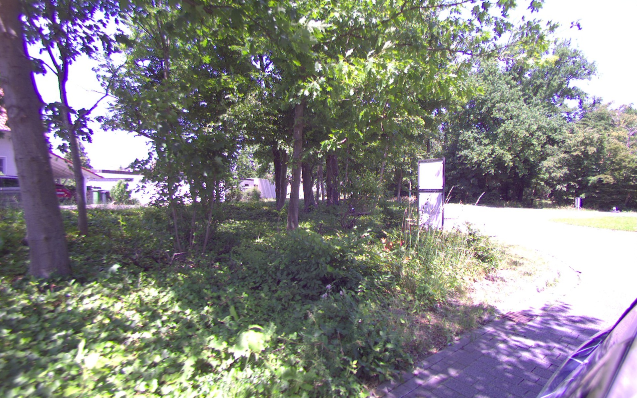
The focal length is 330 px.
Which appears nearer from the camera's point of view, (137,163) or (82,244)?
(137,163)

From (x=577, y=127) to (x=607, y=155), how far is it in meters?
3.87

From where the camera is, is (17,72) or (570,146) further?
(570,146)

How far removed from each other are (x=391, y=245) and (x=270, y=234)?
10.2 feet

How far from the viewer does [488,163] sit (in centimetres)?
3499

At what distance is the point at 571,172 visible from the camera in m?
31.7

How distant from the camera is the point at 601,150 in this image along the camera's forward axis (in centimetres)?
2957

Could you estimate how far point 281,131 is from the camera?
38.2 ft

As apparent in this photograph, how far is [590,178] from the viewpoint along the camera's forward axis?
30755 mm

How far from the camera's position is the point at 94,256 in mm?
5388

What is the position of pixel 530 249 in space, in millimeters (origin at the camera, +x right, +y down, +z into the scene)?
(5292, 1283, 8053)

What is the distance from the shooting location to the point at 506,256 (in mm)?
7207

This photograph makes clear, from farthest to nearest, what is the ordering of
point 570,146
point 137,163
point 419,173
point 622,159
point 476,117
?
point 476,117 → point 570,146 → point 622,159 → point 419,173 → point 137,163

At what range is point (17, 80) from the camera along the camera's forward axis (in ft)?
11.7

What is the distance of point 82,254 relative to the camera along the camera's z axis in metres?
5.26

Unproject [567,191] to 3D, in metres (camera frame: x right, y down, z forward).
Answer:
(25.38, -0.32, 33.04)

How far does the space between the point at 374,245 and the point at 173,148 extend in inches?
172

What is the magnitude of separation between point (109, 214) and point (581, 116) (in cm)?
4559

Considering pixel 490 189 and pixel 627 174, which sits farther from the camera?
pixel 490 189

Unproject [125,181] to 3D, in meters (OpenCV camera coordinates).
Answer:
(-2.86, -0.20, 5.01)

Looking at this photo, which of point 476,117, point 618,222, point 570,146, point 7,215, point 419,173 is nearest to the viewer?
point 7,215

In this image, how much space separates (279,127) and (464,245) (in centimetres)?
740

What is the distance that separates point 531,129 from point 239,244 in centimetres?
3867
